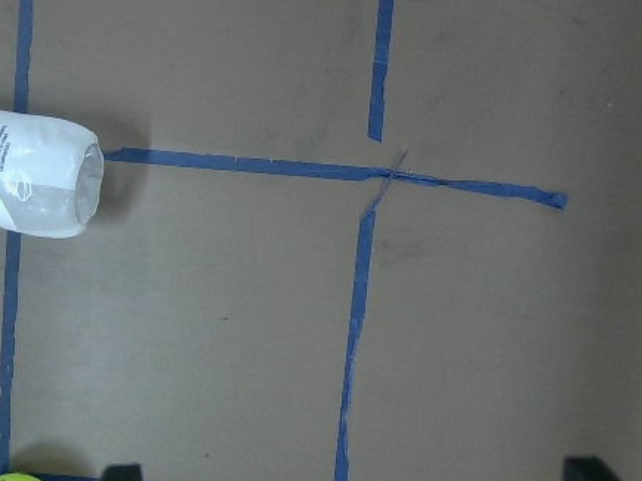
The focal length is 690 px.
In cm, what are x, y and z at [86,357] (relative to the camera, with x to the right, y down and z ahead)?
(-16.5, 8.2, 47.8)

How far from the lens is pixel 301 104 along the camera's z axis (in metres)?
0.466

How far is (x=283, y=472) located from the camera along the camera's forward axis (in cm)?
49.0

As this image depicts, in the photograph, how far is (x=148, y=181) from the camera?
468 mm

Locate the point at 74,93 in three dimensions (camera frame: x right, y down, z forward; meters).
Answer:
(-0.168, -0.100, 0.461)

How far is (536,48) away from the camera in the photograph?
468mm

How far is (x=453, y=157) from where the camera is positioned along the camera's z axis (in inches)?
18.62

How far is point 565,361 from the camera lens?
488 mm

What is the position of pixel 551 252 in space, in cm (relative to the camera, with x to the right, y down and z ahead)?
(15.9, 0.8, 48.1)

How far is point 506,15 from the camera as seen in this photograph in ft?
1.527

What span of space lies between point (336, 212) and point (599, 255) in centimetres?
18.5

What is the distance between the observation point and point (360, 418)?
488mm

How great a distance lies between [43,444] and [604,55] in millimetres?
474

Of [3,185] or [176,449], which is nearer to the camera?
[3,185]

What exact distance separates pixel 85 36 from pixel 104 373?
9.18 inches

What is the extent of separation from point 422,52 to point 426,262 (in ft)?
0.470

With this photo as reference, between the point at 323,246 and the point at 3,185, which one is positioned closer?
the point at 3,185

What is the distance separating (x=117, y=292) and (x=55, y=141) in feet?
0.397

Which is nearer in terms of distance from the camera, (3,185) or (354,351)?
(3,185)

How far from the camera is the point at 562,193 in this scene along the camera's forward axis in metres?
0.478

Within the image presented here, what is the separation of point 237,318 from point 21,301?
0.497ft
